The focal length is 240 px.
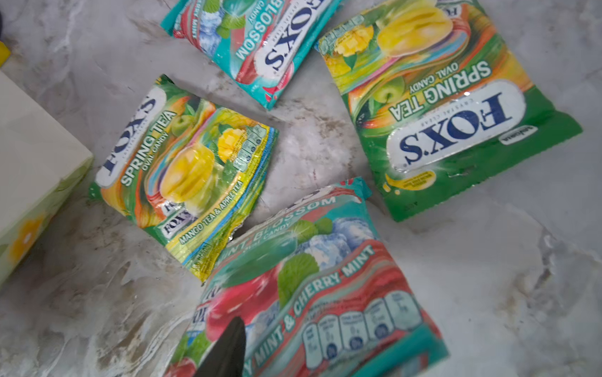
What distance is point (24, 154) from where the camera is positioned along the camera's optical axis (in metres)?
0.196

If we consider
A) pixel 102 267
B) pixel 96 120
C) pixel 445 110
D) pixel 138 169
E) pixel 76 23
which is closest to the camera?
pixel 445 110

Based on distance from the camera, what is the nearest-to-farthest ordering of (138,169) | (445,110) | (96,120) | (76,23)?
(445,110)
(138,169)
(96,120)
(76,23)

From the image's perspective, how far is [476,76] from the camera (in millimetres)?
172

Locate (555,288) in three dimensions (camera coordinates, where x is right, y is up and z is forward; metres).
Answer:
(0.174, -0.064, 0.163)

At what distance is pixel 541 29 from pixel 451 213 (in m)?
0.159

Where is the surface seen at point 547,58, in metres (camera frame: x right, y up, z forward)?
(0.194, 0.095, 0.191)

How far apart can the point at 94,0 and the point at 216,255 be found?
35.9 cm

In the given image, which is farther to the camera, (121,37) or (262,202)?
(121,37)

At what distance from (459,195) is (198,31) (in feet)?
0.868

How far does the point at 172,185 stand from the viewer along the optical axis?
0.642ft

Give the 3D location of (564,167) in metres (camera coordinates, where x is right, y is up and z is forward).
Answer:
(0.191, 0.014, 0.175)

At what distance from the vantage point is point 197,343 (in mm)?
102

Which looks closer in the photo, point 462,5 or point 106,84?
point 462,5

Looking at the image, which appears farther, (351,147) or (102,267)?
(102,267)

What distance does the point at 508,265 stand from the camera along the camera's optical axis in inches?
6.69

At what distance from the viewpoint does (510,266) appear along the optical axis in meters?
0.170

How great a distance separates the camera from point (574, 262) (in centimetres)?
16.4

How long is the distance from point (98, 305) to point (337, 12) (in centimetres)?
35.3

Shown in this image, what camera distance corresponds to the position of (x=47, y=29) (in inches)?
12.41

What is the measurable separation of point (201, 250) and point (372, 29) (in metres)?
0.213

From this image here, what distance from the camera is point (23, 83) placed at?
0.305 metres

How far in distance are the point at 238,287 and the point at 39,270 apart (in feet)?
0.916
